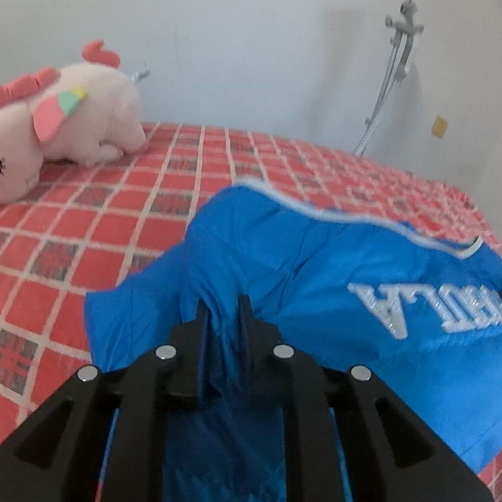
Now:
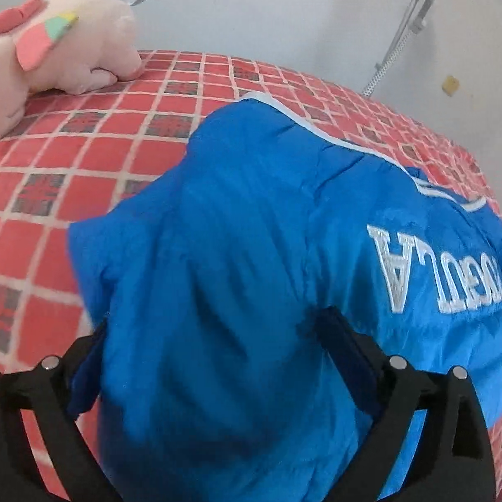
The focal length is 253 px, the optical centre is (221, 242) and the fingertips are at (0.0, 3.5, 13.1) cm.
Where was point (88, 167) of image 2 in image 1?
[98, 240]
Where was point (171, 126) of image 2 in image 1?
[172, 204]
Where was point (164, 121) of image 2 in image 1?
[166, 198]
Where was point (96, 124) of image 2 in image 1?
[106, 199]
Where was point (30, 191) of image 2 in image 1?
[46, 256]
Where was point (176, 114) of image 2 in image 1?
[177, 191]
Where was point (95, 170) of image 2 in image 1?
[105, 243]
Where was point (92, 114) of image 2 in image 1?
[101, 189]
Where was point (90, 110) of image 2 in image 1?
[99, 183]
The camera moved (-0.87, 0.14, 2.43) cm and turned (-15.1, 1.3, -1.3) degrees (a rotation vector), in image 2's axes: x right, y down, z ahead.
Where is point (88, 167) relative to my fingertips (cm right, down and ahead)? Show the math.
Match in image 1: (98, 240)
Lens distortion: too large to triangulate
Estimated depth ~ 18.6 cm
Right of the camera ~ -11.3 cm
Down from the camera ~ -6.3 cm
From the fingertips = (right, down, depth) - fingertips = (-11.3, -6.3, 18.6) - (0.0, 3.5, 13.1) = (-11.3, -9.8, 5.5) cm
Between the fingers? no
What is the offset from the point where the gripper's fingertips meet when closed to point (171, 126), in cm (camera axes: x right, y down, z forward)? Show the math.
Match in image 1: (172, 204)
Lens distortion: too large to triangulate
Estimated depth ~ 23.1 cm
Right of the camera ~ -5.1 cm
Down from the camera ~ -11.6 cm
From the fingertips = (right, down, depth) - fingertips = (-5.1, -11.6, 23.1) - (0.0, 3.5, 13.1) = (-5.1, -15.1, 10.0) cm
Between the fingers? no
